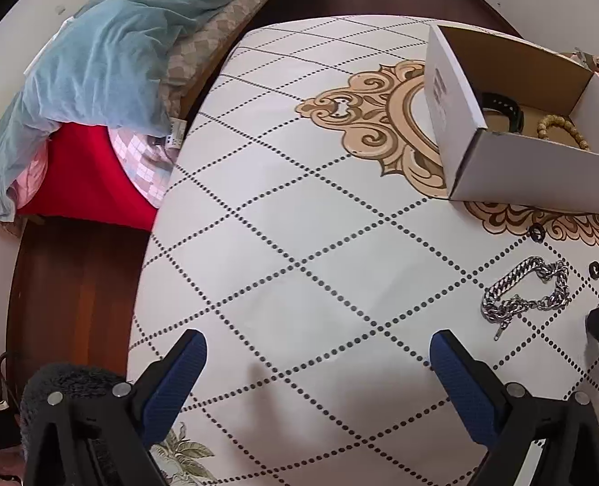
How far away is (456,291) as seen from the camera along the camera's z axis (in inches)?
5.52

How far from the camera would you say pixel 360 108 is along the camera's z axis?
0.205 metres

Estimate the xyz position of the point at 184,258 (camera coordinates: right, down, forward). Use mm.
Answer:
(-84, 11, 189)

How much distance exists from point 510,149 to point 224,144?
213mm

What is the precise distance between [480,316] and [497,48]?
0.205 metres

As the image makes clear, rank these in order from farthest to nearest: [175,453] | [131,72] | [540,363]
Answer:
[131,72] → [175,453] → [540,363]

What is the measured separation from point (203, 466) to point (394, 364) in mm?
146

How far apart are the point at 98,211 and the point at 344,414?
660mm

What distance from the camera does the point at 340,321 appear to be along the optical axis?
5.92 inches

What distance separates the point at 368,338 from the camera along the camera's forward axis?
14.3cm

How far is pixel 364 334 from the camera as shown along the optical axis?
0.145 metres

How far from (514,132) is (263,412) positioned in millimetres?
265

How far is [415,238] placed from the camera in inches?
6.19

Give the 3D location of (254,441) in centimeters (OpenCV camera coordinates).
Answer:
(-3.0, 12.0, 13.4)

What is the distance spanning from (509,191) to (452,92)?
0.233ft

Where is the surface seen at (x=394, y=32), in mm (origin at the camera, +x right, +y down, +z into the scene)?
(109, -257, 246)

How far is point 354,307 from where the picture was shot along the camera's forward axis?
0.497 feet

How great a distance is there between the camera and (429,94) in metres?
0.182

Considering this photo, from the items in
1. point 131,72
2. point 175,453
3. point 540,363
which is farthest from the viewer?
point 131,72

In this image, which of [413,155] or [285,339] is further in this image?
[413,155]

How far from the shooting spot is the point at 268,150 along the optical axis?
208mm

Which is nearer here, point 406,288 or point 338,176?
point 406,288

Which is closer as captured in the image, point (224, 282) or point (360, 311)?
point (360, 311)
